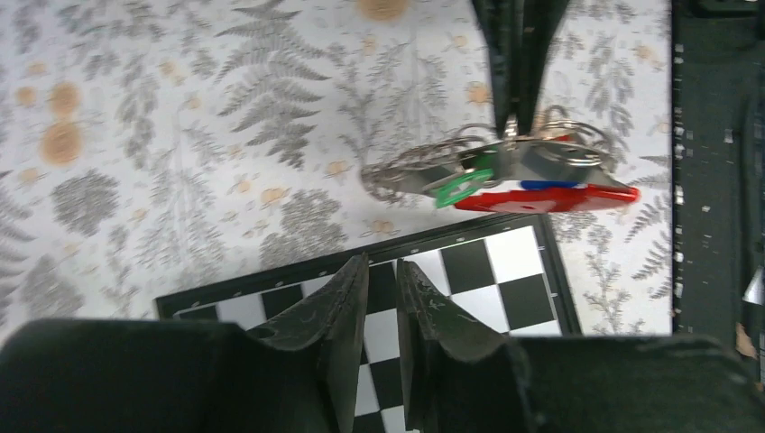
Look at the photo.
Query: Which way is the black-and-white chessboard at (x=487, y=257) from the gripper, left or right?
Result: Right.
